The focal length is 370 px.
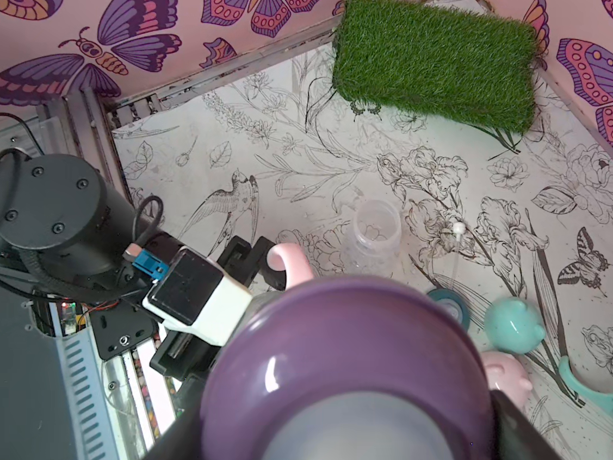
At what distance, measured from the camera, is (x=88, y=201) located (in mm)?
236

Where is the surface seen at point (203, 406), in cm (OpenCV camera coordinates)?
(-2.3, 3.7, 9.0)

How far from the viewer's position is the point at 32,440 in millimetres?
491

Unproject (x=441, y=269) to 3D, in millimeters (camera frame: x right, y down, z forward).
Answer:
(195, 51, 510)

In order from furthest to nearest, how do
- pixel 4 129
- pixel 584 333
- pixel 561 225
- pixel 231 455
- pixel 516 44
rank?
1. pixel 4 129
2. pixel 516 44
3. pixel 561 225
4. pixel 584 333
5. pixel 231 455

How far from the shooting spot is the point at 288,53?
0.675 m

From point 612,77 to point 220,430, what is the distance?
2.344 ft

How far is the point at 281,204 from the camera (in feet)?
1.850

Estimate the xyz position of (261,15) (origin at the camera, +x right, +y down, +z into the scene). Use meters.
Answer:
(-0.080, -0.369, 0.667)

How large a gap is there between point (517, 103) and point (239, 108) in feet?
1.482

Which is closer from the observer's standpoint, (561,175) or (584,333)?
(584,333)

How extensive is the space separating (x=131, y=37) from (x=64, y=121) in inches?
6.67

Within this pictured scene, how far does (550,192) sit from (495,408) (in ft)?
1.848

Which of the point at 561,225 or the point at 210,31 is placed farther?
the point at 210,31

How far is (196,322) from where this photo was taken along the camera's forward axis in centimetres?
20.9

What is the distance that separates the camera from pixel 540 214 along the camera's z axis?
0.520m

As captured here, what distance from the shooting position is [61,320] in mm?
533

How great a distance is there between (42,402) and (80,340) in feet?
0.239

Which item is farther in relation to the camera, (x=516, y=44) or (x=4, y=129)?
(x=4, y=129)

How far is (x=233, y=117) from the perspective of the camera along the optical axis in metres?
0.622

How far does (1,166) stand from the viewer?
0.245m

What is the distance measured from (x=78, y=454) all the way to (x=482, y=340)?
512 mm

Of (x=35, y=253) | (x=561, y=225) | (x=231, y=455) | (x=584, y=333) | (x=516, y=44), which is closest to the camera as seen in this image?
(x=231, y=455)
